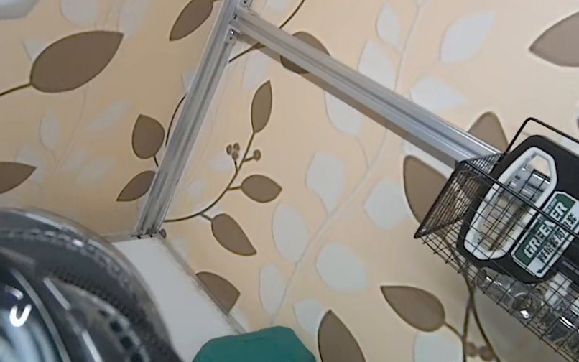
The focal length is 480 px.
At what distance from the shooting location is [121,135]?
798 mm

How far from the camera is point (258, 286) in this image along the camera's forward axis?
826mm

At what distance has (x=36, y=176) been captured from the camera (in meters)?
0.71

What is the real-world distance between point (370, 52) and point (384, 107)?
3.35 inches

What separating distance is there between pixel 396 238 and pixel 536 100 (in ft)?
0.74

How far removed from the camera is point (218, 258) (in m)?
0.87

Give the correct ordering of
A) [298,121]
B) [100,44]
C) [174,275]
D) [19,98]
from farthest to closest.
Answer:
[174,275]
[298,121]
[100,44]
[19,98]

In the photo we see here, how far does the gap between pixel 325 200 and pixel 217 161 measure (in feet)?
0.75

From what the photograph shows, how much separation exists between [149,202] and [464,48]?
597mm

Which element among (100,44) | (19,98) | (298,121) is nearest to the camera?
(19,98)

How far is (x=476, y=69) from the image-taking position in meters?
0.65

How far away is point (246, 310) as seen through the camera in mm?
840

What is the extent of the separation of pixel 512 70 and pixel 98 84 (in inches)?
22.10

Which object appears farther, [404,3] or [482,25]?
[404,3]

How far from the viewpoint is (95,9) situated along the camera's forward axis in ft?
2.12

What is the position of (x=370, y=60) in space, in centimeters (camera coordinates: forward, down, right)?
(71.9, -16.2, 10.9)

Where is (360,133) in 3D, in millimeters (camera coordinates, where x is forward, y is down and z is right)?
(725, -65, 96)

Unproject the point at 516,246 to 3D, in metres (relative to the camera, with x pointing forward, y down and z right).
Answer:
(0.490, 0.054, 0.200)

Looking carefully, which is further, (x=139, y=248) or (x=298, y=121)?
(x=139, y=248)

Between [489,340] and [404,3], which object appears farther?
[404,3]

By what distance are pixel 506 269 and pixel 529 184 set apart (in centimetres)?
7.4

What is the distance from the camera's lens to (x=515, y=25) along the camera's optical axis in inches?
24.54

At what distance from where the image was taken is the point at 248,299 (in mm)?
837
